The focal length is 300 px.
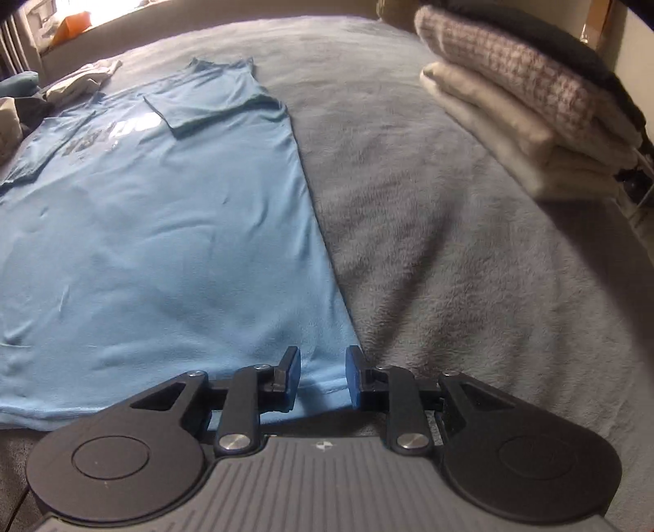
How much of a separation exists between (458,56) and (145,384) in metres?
0.473

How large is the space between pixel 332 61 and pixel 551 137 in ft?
1.337

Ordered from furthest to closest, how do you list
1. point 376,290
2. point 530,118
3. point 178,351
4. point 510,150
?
point 510,150 → point 530,118 → point 376,290 → point 178,351

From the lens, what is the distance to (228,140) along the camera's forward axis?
0.969 feet

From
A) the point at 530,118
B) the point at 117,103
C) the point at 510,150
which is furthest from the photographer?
the point at 117,103

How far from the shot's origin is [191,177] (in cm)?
26.4

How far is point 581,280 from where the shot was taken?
8.58 inches

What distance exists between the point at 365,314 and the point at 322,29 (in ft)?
2.717

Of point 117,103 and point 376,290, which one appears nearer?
point 376,290

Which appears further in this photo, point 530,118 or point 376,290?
point 530,118

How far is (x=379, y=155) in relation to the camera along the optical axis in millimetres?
285

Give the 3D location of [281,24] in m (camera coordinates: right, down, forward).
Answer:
(-0.130, -0.780, 0.677)

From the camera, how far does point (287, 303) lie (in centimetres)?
19.9

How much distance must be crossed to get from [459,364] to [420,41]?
0.907 meters

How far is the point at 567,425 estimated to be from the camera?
51 millimetres

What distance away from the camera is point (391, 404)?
7.4 cm

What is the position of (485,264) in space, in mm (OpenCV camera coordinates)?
(129, -15, 221)

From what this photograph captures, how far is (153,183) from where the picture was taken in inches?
10.23

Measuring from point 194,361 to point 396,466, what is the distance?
0.515 ft

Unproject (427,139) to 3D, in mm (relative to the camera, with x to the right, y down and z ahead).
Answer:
(117, -163, 309)

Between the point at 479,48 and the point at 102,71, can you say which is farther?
the point at 102,71

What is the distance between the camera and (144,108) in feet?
1.177

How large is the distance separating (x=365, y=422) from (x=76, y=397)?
199 mm
